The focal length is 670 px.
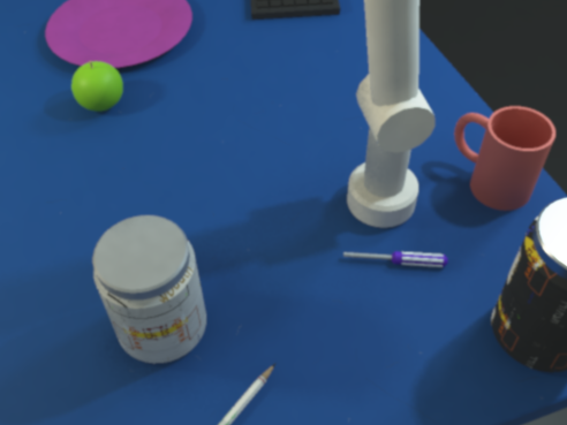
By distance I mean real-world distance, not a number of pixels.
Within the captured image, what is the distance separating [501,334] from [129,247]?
0.344 meters

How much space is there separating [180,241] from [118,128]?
0.323 metres

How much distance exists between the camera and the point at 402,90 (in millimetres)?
593

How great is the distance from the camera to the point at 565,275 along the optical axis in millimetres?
515

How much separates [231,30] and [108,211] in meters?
0.360

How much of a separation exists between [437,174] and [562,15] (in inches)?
83.39

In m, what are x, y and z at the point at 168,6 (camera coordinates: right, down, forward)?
(-0.172, -0.309, 0.983)

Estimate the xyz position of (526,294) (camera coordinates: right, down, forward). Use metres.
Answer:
(0.199, 0.067, 0.559)

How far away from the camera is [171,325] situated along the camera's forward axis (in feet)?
1.895

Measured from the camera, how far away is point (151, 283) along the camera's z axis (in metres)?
0.536

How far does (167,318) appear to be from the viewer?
567 millimetres

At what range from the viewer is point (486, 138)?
69.5 cm

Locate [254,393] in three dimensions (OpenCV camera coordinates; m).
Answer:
(-0.027, 0.162, 0.601)

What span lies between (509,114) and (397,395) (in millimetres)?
320

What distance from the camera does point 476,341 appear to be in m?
0.638

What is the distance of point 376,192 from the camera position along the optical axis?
2.312 feet

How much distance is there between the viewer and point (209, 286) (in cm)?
68.0
